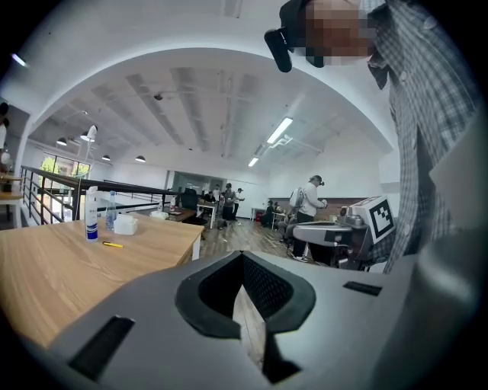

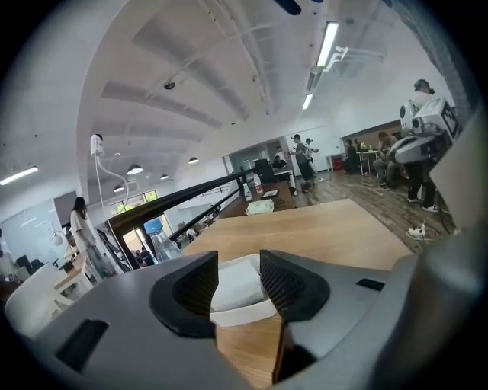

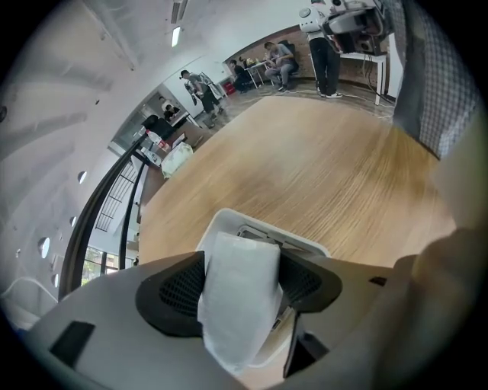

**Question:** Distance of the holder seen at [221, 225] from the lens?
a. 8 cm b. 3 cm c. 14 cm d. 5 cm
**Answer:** c.

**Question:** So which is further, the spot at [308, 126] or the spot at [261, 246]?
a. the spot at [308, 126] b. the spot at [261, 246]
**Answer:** a.

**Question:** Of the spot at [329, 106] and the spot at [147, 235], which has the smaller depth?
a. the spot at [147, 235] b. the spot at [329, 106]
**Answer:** b.

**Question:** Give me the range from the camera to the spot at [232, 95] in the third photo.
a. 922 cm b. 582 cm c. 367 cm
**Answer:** c.

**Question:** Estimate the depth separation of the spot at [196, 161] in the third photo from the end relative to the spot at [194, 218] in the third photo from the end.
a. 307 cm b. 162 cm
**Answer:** a.

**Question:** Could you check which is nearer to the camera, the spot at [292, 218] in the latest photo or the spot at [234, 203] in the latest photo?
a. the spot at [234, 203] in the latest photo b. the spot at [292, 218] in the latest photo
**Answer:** b.

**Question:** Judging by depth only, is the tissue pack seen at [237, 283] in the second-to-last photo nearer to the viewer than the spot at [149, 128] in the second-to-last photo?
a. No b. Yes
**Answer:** b.

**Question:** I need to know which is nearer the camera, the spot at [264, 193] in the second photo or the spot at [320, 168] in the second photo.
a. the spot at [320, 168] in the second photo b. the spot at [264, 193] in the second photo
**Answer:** b.

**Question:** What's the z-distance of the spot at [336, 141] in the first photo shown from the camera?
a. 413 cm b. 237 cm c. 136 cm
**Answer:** b.

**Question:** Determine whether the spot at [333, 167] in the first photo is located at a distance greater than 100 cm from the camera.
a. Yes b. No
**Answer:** a.

